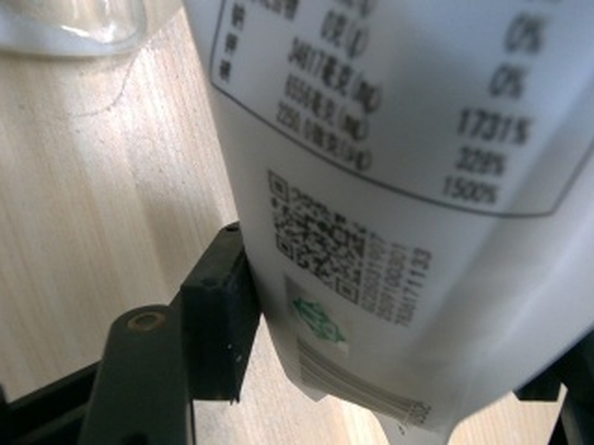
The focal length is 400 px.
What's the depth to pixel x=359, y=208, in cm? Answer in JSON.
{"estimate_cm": 4.9}
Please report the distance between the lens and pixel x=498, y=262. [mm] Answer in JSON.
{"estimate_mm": 47}
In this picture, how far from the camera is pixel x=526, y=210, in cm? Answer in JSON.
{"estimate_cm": 4.1}
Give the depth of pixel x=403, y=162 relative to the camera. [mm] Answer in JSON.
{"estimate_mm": 43}
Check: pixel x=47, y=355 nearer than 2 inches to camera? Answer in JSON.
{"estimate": false}
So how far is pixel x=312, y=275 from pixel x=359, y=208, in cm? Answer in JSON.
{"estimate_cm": 1.8}
